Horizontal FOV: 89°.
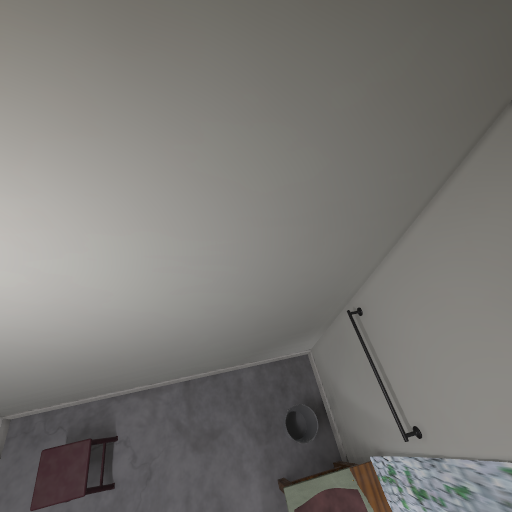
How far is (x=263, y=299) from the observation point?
127.1 centimetres

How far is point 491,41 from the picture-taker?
1.704 feet

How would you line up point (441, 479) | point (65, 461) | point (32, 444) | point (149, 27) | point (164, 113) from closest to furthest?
point (149, 27)
point (164, 113)
point (441, 479)
point (65, 461)
point (32, 444)

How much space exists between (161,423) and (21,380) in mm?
1033

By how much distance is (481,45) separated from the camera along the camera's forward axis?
0.52 metres

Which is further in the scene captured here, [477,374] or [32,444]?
[32,444]

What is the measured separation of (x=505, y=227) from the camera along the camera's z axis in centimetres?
69.6

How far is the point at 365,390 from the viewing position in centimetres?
152.4

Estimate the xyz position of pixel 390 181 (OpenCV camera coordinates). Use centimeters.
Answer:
(40.6, -22.5, 78.6)

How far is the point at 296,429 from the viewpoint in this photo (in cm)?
207.4

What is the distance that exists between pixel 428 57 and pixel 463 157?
38.5cm

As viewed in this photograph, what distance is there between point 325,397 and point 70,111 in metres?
2.38

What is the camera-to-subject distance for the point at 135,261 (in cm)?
82.8

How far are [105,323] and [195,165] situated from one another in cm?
87.9

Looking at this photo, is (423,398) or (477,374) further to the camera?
(423,398)

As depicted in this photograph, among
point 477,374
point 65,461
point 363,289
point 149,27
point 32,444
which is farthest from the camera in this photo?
point 32,444

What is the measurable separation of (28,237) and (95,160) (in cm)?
31.2

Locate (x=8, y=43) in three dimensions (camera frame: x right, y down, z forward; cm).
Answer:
(-35.6, -30.5, 37.4)

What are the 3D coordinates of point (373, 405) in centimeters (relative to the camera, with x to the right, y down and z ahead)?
(66.0, 83.9, 146.2)

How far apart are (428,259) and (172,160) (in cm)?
92.8

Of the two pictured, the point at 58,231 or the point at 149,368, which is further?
the point at 149,368

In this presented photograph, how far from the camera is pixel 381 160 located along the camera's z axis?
27.96 inches

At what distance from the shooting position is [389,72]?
52.5cm
